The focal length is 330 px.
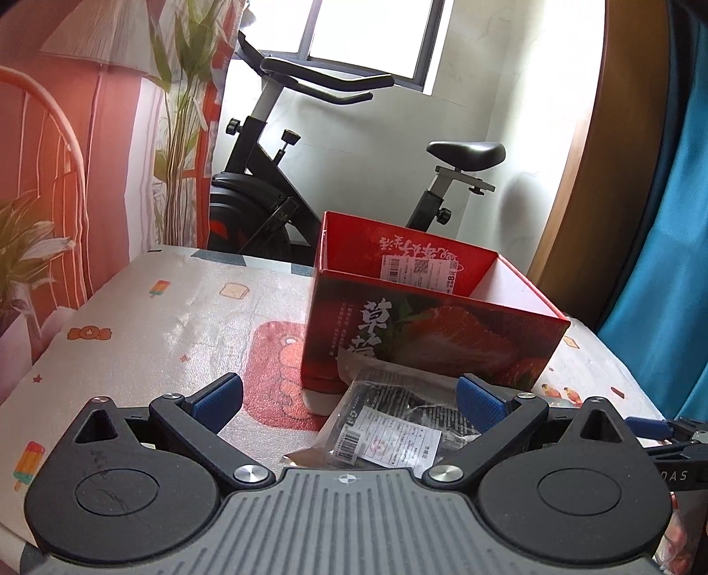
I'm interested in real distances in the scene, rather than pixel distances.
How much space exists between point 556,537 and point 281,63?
0.823 m

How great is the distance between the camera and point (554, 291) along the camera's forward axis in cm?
77.2

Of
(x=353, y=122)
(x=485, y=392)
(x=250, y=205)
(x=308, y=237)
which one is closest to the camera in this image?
(x=485, y=392)

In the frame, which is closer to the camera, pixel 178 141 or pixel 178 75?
pixel 178 75

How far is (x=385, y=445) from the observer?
0.780ft

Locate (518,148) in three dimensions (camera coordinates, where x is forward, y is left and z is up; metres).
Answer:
(0.907, -0.558, 0.493)

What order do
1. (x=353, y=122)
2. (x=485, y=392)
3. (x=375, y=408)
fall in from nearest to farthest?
(x=485, y=392), (x=375, y=408), (x=353, y=122)

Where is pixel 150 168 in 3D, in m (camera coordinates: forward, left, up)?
(0.472, 0.350, 0.229)

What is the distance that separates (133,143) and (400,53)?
1.195 metres

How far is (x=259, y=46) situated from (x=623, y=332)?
1.596 metres

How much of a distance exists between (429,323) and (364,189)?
100.0 centimetres

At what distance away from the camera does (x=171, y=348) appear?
33.7 cm

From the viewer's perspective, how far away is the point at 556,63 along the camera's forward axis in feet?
2.191

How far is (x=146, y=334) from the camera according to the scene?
1.124 feet

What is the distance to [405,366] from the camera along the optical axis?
1.076 ft

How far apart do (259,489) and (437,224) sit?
4.453 ft

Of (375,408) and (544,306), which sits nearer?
(375,408)

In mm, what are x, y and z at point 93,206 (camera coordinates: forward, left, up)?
(333, 344, 123)

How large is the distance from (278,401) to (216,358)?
0.295 ft

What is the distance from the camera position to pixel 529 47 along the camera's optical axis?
2.613 feet

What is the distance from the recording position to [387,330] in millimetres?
326

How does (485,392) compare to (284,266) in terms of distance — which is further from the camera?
(284,266)

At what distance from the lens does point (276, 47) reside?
106.1 centimetres
